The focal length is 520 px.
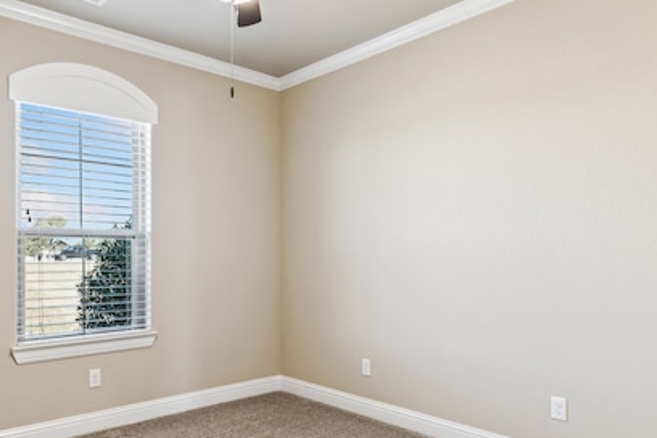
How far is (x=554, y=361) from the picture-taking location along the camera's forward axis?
9.68 ft

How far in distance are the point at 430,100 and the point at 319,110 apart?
103 cm

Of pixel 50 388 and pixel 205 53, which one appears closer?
pixel 50 388

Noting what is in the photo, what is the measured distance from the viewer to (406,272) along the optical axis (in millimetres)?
3639

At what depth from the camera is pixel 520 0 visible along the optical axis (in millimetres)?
3192

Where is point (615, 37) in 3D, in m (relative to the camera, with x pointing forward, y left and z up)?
(2.86, -1.41, 0.89)

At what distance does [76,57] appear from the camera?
3314 millimetres

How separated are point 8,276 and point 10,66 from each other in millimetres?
1286

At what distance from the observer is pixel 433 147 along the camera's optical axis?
3.55 meters

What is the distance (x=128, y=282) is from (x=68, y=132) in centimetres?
110

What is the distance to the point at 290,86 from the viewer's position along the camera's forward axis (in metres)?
4.52

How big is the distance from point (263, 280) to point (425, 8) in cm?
237

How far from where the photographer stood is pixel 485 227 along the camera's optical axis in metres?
3.27

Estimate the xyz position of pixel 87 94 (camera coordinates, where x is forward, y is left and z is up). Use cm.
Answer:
(333, 161, 83)

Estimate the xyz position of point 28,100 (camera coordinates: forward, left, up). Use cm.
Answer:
(305, 187, 74)

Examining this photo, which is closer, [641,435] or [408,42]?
[641,435]

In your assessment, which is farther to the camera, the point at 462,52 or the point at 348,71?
the point at 348,71

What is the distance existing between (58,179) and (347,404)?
2.64 meters

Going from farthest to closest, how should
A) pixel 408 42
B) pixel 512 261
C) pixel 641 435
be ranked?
1. pixel 408 42
2. pixel 512 261
3. pixel 641 435

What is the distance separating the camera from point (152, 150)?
3.68m

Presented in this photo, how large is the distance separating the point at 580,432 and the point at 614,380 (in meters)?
0.34

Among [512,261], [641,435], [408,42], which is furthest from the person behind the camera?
[408,42]

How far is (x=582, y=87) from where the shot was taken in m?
2.95
